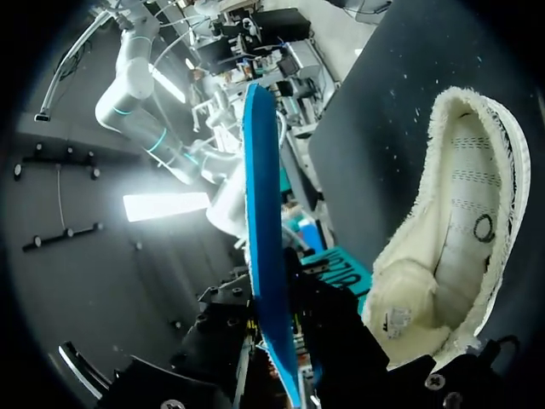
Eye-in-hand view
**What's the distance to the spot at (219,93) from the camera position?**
about 147 cm

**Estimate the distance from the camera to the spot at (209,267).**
about 390 cm

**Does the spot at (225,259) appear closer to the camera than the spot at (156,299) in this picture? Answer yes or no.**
no

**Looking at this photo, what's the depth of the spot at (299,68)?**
about 134 cm

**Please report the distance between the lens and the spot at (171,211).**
about 238 cm

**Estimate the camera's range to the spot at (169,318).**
about 208 cm

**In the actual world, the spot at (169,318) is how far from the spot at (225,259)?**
about 269 cm

